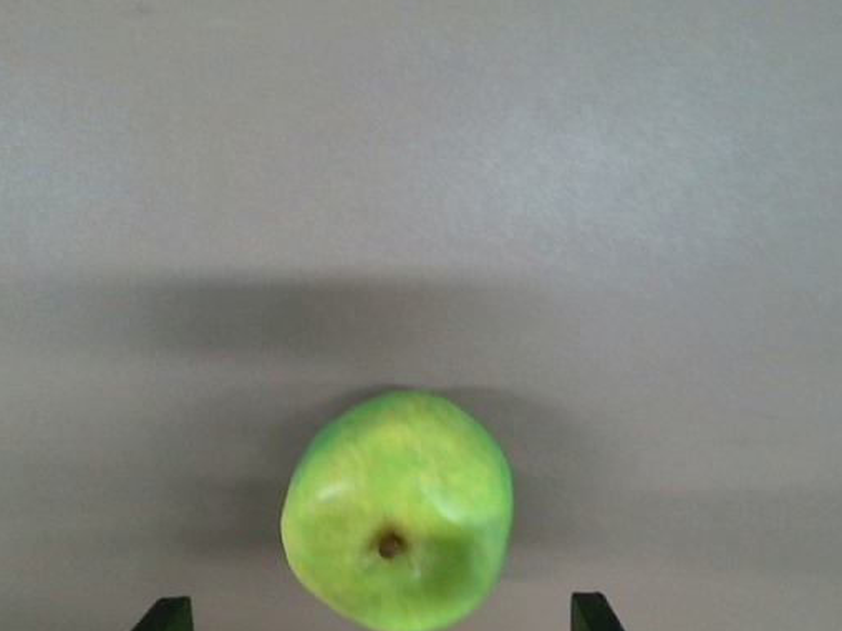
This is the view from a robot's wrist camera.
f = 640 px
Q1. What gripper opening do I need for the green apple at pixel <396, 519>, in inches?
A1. 2.8

